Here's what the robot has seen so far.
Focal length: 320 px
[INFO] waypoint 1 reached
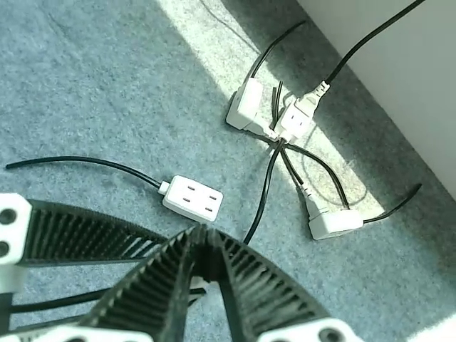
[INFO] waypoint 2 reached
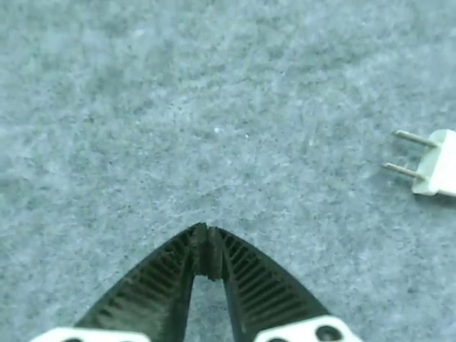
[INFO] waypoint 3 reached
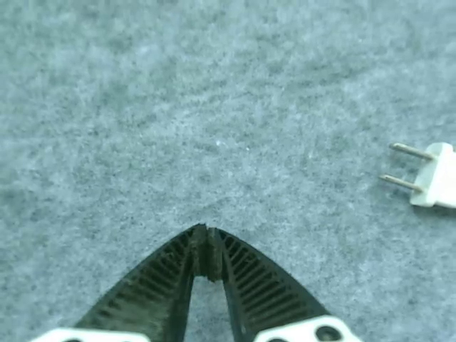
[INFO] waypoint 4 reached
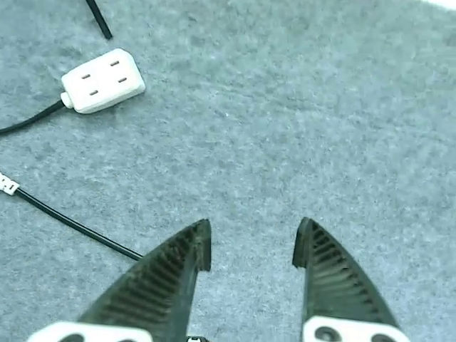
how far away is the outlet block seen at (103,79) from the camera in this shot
around 8.6 inches
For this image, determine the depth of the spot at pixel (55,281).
around 10.3 inches
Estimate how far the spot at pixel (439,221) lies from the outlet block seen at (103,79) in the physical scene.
around 11.4 inches
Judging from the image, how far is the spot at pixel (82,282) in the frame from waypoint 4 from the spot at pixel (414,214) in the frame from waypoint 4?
around 11.1 inches
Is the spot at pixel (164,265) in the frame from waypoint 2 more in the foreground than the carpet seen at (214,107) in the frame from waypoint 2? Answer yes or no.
yes
